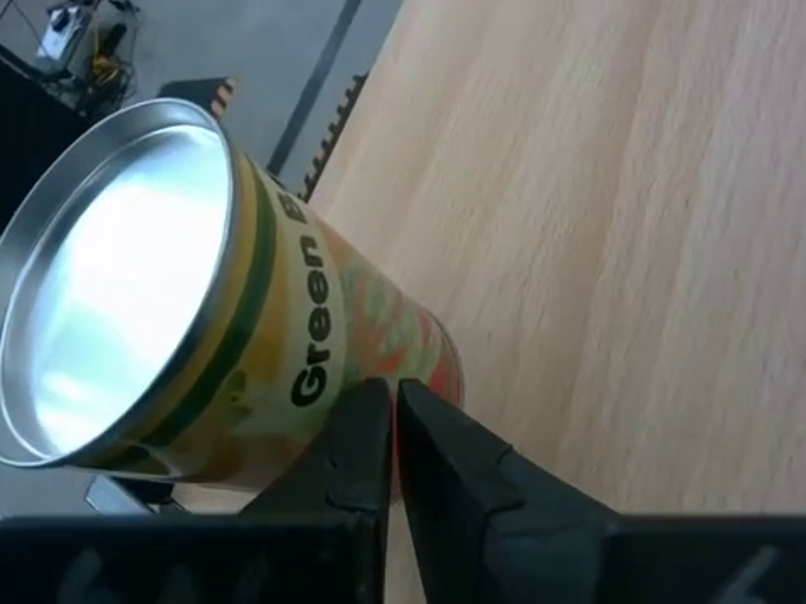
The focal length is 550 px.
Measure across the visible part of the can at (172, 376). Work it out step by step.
Real size ~ 5.6 cm
Endpoints: (90, 468), (316, 216)
Size in the image = sqrt((316 - 90)**2 + (468 - 216)**2) = 338 px
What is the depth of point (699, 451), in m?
0.119
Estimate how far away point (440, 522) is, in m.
0.073
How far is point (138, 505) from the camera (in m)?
0.159
